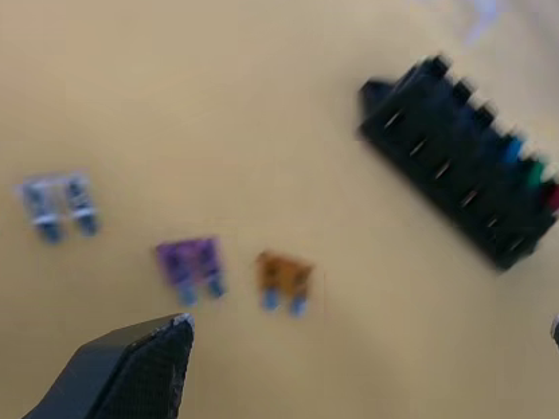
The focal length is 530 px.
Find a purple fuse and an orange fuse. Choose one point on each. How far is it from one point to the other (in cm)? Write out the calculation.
Purple fuse: pixel (184, 269), depth ≈ 16.0 cm
Orange fuse: pixel (281, 275), depth ≈ 18.0 cm
Difference across the image ≈ 2.8 cm
Depth difference = 18.0 - 16.0 = 2.0 cm
Distance = √(difference across the image² + depth difference²) = √(2.8² + 2.0²) = 3.4 cm
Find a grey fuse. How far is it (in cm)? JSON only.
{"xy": [57, 206], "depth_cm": 15.1}
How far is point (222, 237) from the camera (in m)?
0.18
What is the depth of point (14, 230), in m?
0.14
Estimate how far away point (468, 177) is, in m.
0.23
